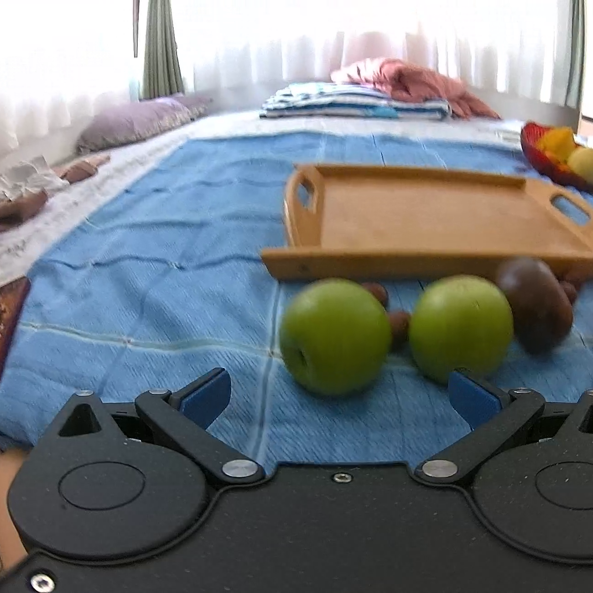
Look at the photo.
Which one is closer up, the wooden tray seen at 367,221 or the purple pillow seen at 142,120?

the wooden tray

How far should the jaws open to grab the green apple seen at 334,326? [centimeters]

5.4 centimeters

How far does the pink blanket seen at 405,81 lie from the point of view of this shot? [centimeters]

107.2 centimeters

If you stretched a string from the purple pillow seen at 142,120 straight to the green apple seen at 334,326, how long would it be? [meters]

1.337 meters

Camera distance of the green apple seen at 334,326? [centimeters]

15.4 centimeters

